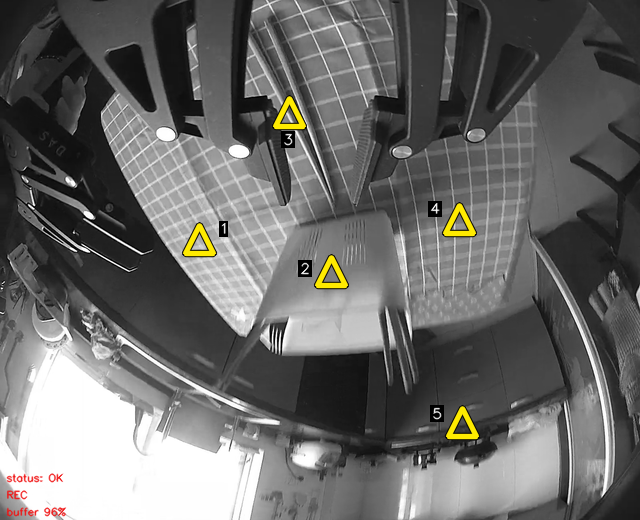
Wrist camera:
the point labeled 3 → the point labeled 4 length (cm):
25.1
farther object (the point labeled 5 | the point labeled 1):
point labeled 5
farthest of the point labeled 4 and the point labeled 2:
point labeled 4
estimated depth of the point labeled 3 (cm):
23.0
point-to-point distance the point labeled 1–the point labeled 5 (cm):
165.7
